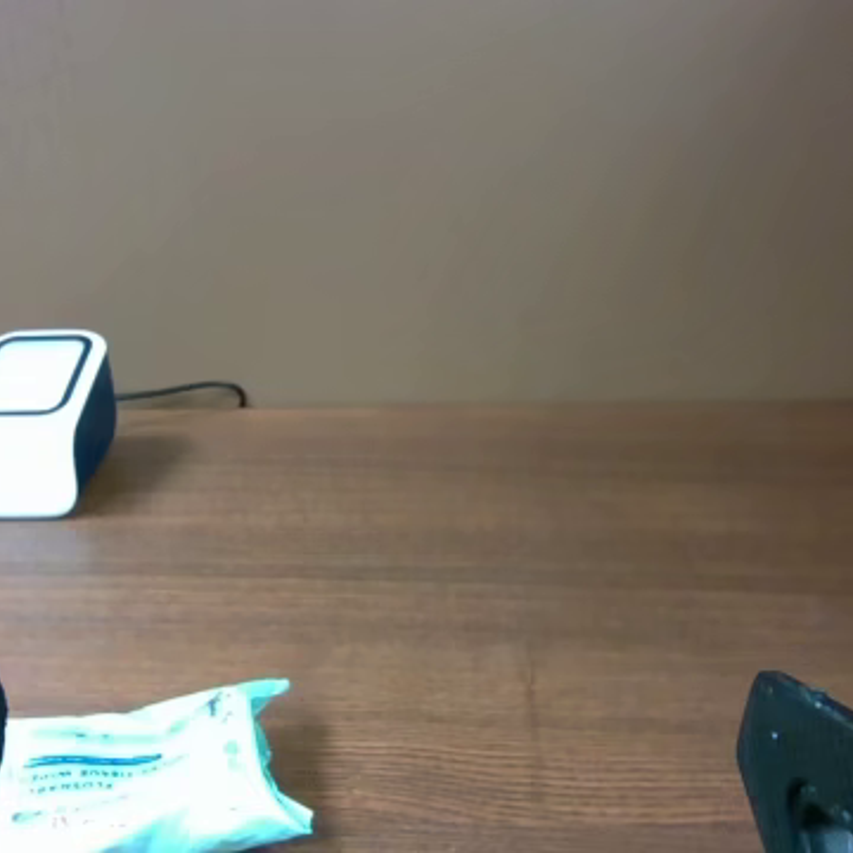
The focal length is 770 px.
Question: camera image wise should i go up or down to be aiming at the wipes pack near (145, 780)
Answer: down

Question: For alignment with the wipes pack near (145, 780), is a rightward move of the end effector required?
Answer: no

